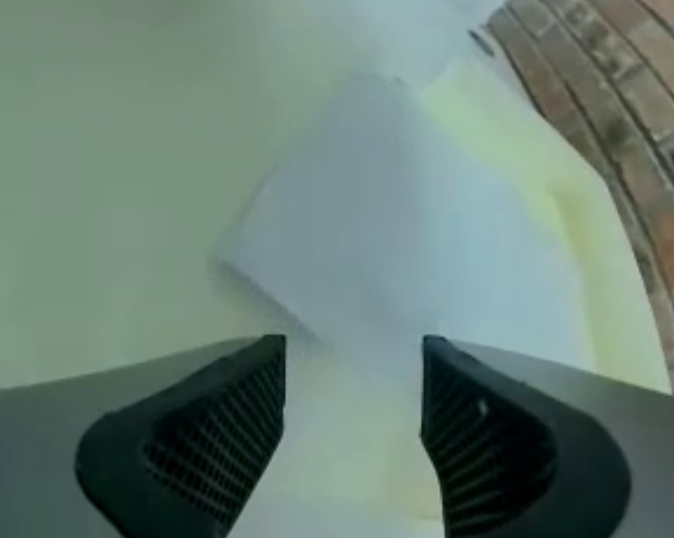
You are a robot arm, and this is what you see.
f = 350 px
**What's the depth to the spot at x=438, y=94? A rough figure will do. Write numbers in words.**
Two hundred ninety-seven millimetres

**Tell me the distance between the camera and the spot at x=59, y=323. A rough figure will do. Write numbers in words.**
One hundred twenty-seven millimetres

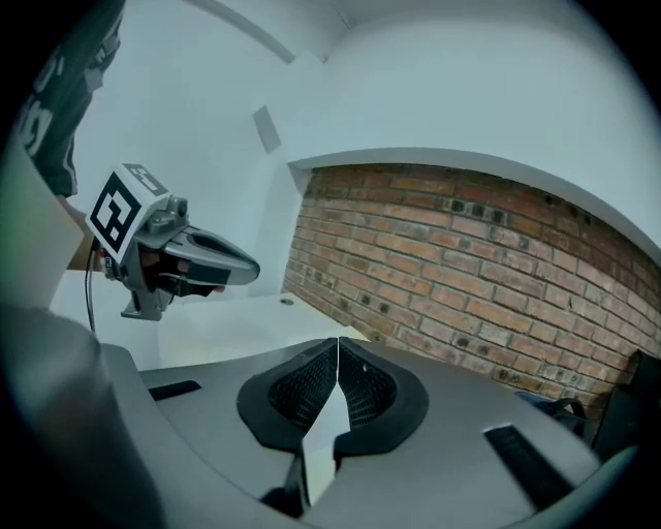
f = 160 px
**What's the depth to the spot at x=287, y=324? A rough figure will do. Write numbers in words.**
Five hundred fifty millimetres

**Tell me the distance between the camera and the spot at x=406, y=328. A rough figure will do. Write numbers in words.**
Four hundred ninety millimetres

